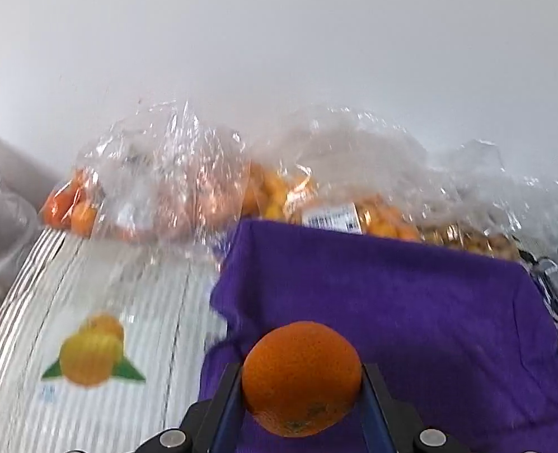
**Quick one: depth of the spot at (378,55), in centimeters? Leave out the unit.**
34.7

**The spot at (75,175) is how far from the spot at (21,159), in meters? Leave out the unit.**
0.200

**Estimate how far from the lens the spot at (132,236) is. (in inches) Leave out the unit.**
12.0

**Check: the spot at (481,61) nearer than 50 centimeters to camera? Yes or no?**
yes

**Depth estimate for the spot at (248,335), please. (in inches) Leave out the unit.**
8.6

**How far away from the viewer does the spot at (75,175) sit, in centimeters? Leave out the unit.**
32.4

